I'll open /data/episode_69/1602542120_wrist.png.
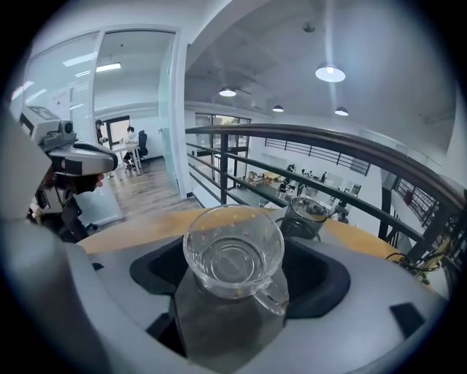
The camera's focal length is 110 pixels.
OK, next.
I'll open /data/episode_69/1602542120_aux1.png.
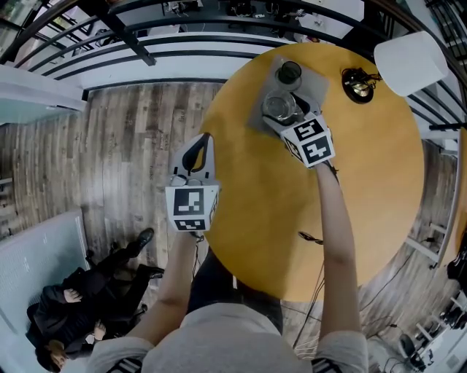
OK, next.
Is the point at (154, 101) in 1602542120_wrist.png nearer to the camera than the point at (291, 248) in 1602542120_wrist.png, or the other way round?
The point at (291, 248) in 1602542120_wrist.png

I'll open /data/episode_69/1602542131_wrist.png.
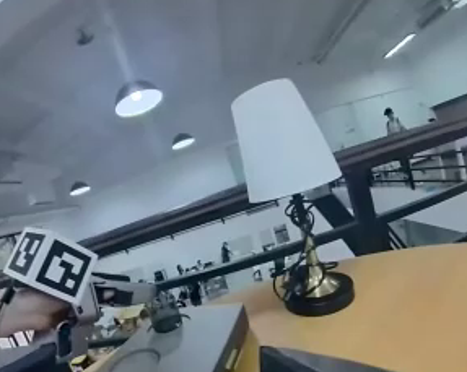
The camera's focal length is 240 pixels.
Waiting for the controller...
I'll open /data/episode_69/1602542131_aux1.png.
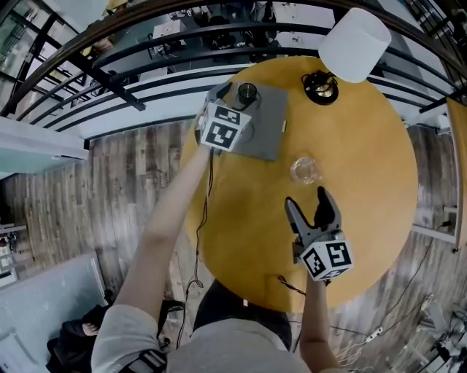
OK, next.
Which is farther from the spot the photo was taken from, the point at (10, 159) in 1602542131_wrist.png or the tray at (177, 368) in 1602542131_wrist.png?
The point at (10, 159) in 1602542131_wrist.png

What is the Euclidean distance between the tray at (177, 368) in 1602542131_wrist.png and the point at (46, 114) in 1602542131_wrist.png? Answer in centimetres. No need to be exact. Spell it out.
Four hundred seventy-seven centimetres

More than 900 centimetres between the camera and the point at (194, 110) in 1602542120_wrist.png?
No

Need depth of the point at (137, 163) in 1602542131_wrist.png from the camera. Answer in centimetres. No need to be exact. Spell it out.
Six hundred twenty-three centimetres

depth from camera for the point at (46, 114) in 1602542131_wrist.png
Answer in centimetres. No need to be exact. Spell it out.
Three hundred forty-nine centimetres

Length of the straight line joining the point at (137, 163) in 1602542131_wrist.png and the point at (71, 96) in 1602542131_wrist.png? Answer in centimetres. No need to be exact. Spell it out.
Two hundred eighty-nine centimetres

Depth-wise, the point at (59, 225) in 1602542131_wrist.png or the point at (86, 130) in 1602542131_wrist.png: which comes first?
The point at (86, 130) in 1602542131_wrist.png

